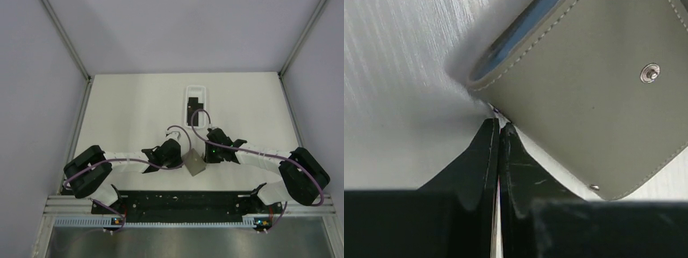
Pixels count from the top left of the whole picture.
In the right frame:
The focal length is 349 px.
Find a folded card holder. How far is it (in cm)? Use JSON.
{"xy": [607, 77], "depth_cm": 13.4}
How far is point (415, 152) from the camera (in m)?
0.141
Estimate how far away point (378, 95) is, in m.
0.129
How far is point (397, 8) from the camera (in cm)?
12.3
